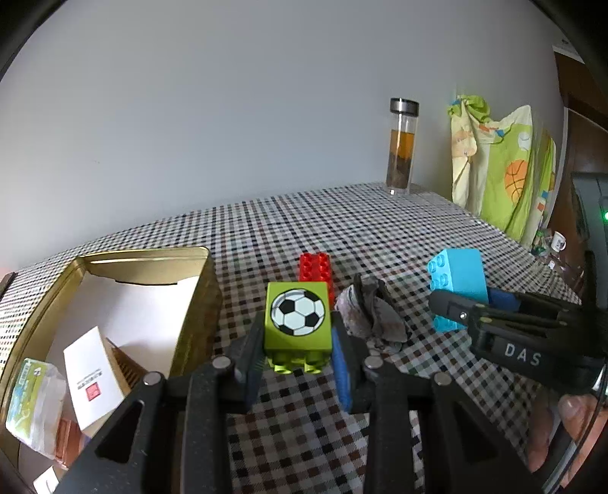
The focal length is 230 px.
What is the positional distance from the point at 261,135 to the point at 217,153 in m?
0.084

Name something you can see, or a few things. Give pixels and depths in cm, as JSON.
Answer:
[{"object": "open gold tin", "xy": [193, 305], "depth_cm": 14.2}, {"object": "checked worktop", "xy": [380, 235], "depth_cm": 31.6}, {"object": "grey stone", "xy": [367, 311], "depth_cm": 16.1}, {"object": "green football brick", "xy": [297, 321], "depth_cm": 10.8}]

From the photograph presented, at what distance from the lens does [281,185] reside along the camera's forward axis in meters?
0.438

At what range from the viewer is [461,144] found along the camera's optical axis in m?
0.469

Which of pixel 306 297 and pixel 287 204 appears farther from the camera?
pixel 287 204

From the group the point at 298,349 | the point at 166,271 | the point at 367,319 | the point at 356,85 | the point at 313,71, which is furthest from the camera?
the point at 356,85

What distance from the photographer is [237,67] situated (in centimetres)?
28.3

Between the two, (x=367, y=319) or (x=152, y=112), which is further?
(x=152, y=112)

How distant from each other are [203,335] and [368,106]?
506 millimetres

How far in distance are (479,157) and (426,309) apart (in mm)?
632

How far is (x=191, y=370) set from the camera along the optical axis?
12.0cm

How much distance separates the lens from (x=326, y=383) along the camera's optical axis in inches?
5.78

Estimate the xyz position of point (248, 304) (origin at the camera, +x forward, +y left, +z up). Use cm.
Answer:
(21.1, 4.5, -4.2)

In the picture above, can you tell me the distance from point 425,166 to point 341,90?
332 millimetres

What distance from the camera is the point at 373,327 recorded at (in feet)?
0.506

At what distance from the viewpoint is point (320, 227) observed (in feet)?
1.099

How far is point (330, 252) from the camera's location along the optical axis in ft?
0.911

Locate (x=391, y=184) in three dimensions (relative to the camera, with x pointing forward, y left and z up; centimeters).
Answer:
(46.6, -20.9, 16.5)
